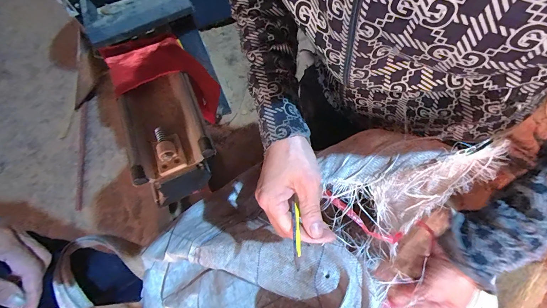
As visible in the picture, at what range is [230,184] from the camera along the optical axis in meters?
0.72

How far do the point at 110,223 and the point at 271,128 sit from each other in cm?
119.9

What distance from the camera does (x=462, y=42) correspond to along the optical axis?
0.19 metres

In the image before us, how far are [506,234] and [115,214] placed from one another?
1.34 meters

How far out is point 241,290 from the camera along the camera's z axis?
20.96 inches

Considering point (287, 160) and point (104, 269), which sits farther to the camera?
point (104, 269)

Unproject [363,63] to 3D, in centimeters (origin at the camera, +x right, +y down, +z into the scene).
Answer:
(8.0, -8.0, 25.2)

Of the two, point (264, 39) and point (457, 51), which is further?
point (264, 39)

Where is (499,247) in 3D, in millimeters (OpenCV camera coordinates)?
(233, 96, 291)

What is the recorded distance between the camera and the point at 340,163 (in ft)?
1.16

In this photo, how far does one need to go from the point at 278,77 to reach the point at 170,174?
0.29 m

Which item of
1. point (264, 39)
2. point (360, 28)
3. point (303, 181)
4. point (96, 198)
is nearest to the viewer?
point (360, 28)

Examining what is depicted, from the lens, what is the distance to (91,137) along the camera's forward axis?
1.51 metres

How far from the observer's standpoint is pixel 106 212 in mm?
1240

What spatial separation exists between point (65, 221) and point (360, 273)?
4.411 feet

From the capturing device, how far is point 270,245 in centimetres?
42.1

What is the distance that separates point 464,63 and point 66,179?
5.471ft

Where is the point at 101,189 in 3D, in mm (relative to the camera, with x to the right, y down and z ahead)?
(-787, 163, 1293)

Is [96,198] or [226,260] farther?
[96,198]

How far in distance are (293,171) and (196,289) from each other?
411mm

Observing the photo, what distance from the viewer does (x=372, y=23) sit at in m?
0.20

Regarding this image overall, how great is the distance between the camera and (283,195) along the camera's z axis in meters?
0.29

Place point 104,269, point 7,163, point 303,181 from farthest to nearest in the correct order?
point 7,163
point 104,269
point 303,181
